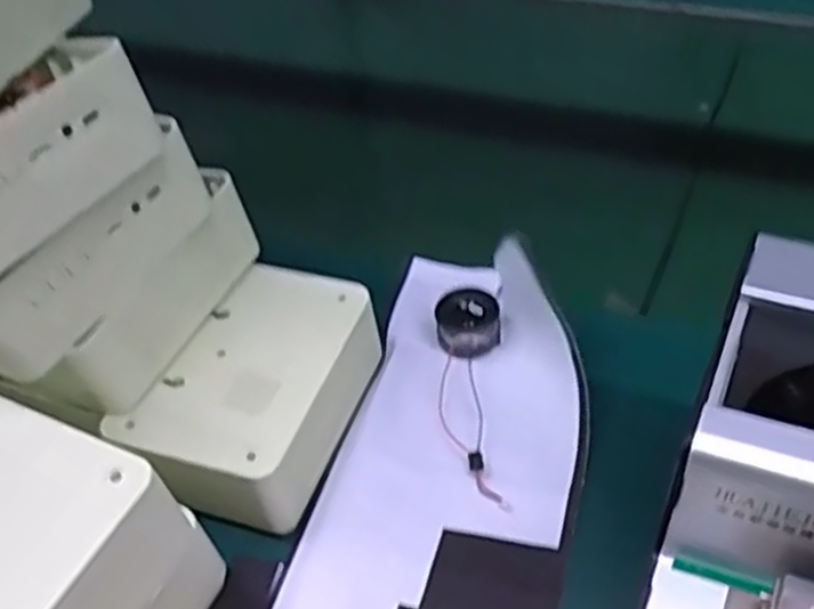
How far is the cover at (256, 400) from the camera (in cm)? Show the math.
Edges: (307, 272), (188, 506)
Actual size ~ 14.6 cm
Apparent size = sqrt((307 - 188)**2 + (506 - 272)**2) = 263 px
Focal length ~ 850 px
Depth = focal length * actual size / apparent size = 850 * 14.6 / 263 = 47.2 cm
